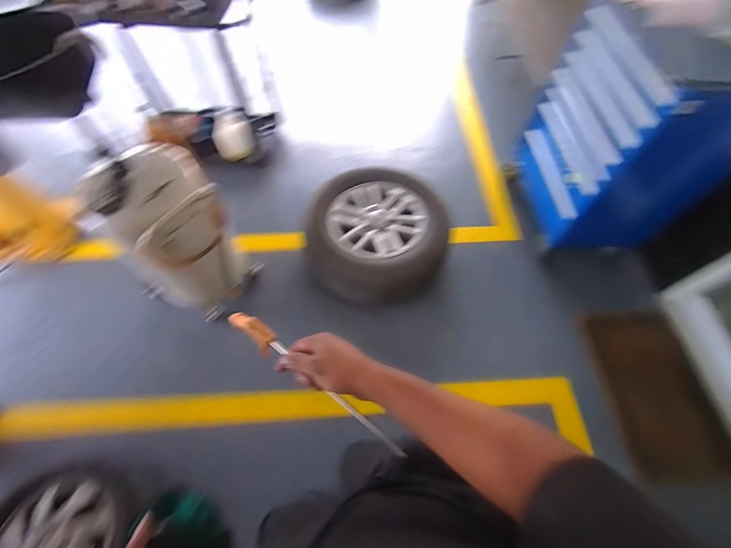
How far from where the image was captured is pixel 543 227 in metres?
1.731

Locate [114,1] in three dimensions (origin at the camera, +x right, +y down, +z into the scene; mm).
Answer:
(-1120, -1216, 1460)

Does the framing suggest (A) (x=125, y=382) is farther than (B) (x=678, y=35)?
Yes

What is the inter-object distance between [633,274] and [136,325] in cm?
262.2

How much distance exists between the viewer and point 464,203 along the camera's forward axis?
70.18 inches

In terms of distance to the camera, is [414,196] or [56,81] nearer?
[56,81]

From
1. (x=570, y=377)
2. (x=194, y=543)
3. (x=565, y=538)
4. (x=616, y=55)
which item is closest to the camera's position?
(x=194, y=543)

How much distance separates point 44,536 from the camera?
1068 millimetres

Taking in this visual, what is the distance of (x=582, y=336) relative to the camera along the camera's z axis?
1.913 m

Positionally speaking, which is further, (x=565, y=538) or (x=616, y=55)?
(x=616, y=55)

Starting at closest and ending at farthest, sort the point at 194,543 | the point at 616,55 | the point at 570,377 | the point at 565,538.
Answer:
the point at 194,543
the point at 565,538
the point at 616,55
the point at 570,377

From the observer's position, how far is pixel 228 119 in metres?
1.947

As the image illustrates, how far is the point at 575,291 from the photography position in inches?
72.17

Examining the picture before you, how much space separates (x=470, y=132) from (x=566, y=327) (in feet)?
4.773

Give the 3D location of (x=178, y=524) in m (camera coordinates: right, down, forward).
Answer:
(-0.253, 0.340, 0.440)

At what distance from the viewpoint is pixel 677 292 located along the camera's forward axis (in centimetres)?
158.6

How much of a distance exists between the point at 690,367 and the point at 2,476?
301.8 centimetres

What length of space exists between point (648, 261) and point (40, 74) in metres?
2.359

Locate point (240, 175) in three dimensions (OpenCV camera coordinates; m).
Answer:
(-0.812, -0.635, 2.113)

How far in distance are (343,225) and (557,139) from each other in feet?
3.808

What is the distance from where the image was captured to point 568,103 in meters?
1.576

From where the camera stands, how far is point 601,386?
1.798 metres

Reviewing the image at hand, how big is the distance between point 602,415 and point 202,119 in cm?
296.1
